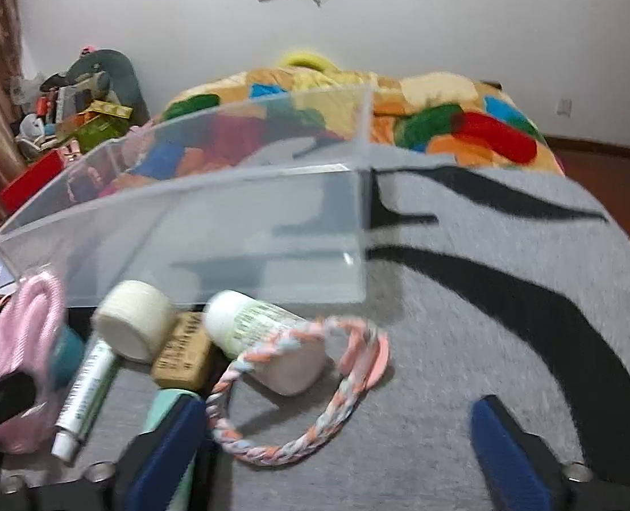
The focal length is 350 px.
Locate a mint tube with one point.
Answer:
[179, 509]

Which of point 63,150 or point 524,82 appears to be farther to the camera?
point 524,82

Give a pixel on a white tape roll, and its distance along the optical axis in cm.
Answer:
(136,321), 13.7 cm

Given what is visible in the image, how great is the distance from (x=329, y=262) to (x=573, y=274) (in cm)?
12.8

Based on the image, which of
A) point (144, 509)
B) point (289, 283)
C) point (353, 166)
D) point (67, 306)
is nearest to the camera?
point (144, 509)

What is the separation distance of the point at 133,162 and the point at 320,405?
0.949 ft

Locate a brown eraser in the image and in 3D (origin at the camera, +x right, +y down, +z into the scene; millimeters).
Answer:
(184, 352), at (-58, 41, 143)

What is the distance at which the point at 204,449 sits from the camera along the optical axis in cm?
11.5

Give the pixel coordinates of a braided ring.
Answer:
(309, 389)

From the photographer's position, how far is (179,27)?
4.550 ft

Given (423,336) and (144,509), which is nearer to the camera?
(144,509)

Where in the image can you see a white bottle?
[259,333]

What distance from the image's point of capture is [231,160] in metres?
0.291

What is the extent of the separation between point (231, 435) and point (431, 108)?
70.9 centimetres

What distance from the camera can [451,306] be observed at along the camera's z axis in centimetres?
15.0

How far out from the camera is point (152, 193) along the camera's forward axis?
0.137 metres

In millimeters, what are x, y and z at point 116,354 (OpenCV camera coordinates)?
(-104, 47, 156)

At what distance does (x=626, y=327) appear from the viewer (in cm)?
11.5

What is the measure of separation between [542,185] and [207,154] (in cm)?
27.4

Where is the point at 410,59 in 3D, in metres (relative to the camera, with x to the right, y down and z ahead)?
(0.427, -0.938, 1.428)

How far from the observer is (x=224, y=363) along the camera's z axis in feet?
0.486

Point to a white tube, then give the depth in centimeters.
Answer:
(87, 389), 13.5 centimeters

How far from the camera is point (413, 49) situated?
1392mm
